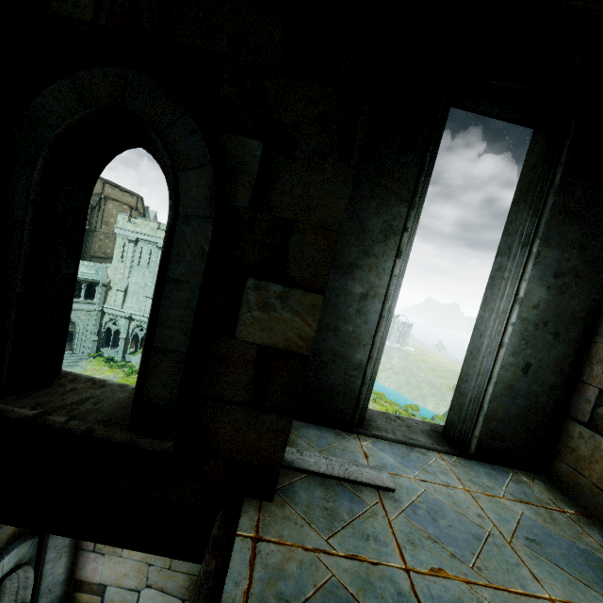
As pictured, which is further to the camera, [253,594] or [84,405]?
[84,405]

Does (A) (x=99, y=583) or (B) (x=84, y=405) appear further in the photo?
(A) (x=99, y=583)

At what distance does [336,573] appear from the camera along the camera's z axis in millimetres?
1707

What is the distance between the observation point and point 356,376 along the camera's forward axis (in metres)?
3.29

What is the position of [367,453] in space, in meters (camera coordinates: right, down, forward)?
(0.66, 1.52, 3.02)

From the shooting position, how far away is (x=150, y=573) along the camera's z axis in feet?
12.6

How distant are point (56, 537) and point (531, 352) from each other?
5.79 meters

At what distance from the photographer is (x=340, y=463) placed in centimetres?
270

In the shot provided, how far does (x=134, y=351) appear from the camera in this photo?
38.0 m

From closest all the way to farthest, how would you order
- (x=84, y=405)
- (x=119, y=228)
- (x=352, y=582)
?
(x=352, y=582) → (x=84, y=405) → (x=119, y=228)

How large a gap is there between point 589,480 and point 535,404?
0.76 m

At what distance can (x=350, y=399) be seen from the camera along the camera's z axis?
3316mm

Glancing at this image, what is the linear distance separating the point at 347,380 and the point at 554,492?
2424 mm

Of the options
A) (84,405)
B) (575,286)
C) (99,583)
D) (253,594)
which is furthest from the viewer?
(99,583)

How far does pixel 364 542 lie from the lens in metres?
1.96

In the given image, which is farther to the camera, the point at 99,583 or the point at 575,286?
the point at 99,583

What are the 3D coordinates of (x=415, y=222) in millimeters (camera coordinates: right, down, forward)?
(1227, -843, 3232)

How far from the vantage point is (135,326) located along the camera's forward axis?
35031 mm

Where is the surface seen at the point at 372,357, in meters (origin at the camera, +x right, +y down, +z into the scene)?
(0.77, 0.61, 3.25)

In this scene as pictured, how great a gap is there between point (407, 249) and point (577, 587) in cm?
285

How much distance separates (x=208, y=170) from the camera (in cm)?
183

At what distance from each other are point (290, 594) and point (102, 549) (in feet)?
12.2

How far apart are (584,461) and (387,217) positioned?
318 centimetres
